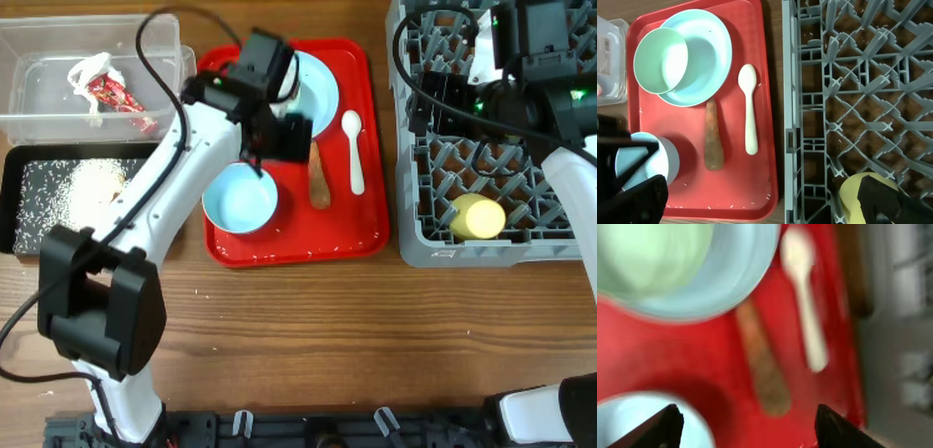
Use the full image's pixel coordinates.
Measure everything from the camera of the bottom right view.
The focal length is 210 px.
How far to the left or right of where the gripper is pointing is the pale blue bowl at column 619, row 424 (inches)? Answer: left: 4.9
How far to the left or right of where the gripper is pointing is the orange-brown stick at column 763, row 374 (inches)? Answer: right: 0.6
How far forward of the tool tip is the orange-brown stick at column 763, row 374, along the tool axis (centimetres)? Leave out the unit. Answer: 10.7
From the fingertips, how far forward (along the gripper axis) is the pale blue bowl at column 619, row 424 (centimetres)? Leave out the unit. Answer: 7.3
